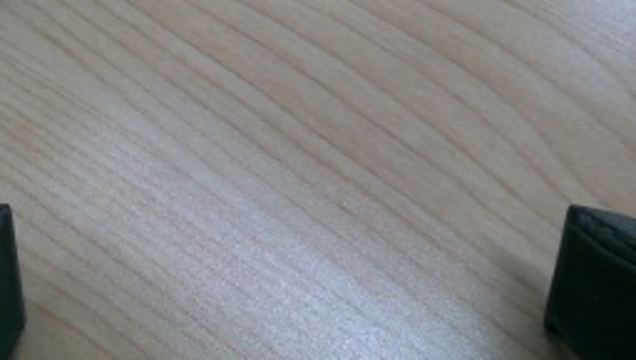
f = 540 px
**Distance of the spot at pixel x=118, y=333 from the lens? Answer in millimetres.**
92

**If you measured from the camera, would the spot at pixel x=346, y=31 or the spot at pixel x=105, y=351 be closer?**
spot at pixel x=105, y=351

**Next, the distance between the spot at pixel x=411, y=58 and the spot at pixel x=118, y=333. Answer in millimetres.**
87

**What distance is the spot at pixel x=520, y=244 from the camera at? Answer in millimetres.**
110

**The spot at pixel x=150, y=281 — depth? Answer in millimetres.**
97

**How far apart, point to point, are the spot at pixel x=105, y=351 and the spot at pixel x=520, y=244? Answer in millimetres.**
80

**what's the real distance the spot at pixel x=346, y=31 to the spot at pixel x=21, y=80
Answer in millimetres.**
76

